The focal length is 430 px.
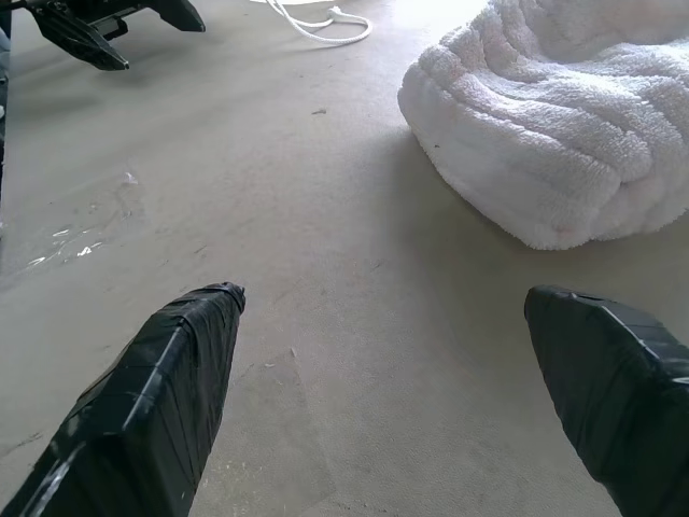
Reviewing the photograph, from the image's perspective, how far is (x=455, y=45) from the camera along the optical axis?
16.3cm

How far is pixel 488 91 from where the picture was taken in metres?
0.154

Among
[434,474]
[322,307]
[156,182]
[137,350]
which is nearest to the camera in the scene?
[137,350]

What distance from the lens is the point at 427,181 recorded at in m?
0.187

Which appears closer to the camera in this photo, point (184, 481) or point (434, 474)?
point (184, 481)

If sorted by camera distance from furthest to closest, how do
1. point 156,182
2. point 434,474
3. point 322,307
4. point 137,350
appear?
point 156,182 → point 322,307 → point 434,474 → point 137,350

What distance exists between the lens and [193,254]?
0.599 feet

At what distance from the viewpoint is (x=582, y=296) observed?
0.081 m

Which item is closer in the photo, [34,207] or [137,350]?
[137,350]

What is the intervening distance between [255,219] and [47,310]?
0.091 m

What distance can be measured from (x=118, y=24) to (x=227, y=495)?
32.2cm

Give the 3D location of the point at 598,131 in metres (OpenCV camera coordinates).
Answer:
(0.077, -0.037, 0.120)

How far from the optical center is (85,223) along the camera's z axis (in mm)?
204

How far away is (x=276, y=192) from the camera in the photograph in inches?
7.95

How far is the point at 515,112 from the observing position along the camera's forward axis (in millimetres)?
138

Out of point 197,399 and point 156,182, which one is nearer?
point 197,399

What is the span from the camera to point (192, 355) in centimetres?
7.1

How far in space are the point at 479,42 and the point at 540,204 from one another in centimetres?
7.7

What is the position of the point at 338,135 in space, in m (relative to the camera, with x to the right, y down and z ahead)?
(0.003, -0.066, 0.225)

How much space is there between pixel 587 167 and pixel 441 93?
64mm

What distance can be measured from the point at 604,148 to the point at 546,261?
1.67 inches

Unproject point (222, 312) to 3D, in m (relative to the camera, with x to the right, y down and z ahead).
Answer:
(-0.023, 0.011, 0.089)

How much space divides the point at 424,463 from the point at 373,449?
1.5cm
